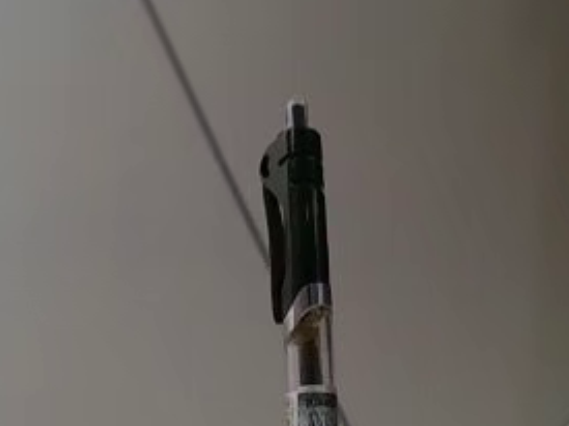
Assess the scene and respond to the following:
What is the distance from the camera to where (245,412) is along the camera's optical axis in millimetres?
559

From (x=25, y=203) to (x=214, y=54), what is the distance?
178 mm

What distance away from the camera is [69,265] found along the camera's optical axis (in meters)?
0.510

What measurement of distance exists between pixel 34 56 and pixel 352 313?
294 mm

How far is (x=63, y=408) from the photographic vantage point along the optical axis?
1.620 ft

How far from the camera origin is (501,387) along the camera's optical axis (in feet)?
2.273

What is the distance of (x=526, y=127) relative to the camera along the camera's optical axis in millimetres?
757

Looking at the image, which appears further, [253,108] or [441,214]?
[441,214]

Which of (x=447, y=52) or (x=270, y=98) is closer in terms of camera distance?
(x=270, y=98)

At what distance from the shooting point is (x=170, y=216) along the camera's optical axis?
0.553 m

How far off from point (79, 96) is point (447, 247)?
0.327 metres

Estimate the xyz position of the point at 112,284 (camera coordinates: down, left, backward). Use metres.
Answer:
(0.046, 0.110, -0.524)

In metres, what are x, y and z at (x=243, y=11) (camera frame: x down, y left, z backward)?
(-0.151, 0.031, -0.609)

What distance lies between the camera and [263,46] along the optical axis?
0.616 meters

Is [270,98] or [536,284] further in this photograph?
[536,284]

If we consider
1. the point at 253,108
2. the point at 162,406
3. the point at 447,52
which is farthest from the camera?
the point at 447,52

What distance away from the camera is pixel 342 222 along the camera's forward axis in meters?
0.629

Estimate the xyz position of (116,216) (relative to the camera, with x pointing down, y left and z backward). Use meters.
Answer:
(0.002, 0.109, -0.533)

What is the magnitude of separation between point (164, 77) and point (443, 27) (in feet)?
0.919

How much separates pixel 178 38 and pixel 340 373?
271 millimetres

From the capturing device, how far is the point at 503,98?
748mm

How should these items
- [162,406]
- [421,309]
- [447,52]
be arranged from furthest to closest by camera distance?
[447,52] → [421,309] → [162,406]

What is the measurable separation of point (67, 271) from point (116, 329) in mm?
49
